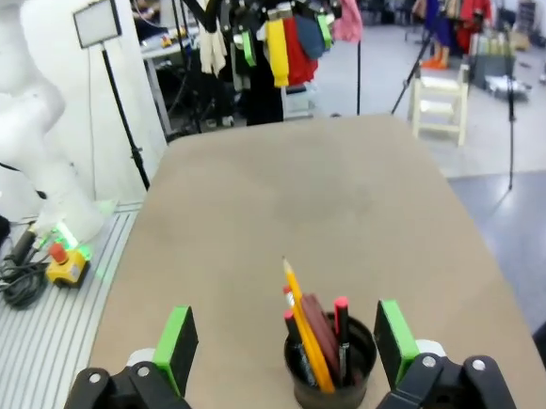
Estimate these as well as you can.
1. depth from camera for the yellow-orange pencil at (x=302, y=323)
In this image, the depth of the yellow-orange pencil at (x=302, y=323) is roughly 29.3 cm.
2. camera distance: the reddish-pink pen at (x=320, y=327) less than pixel (x=508, y=141)?
yes
3. How far is the pen holder at (x=329, y=379) to the reddish-pink pen at (x=320, y=327)?
Measured in 3D, the distance from the pen holder at (x=329, y=379) to the reddish-pink pen at (x=320, y=327) is 5.3 cm.
4. How far from the camera would you say pixel (x=53, y=173) is?
In this image, the depth of pixel (x=53, y=173) is roughly 66.8 cm.
5. What's the range from the camera to pixel (x=63, y=279)?
Pixel (x=63, y=279) sits 67.0 cm from the camera.
6. What's the range from the camera to the pen holder at (x=329, y=379)?
The pen holder at (x=329, y=379) is at a depth of 28.9 cm.
7. Determine whether pixel (x=517, y=232) or pixel (x=262, y=372) is closer to the camera.
From the camera's viewpoint, the closer of pixel (x=517, y=232) and pixel (x=262, y=372) is pixel (x=262, y=372).
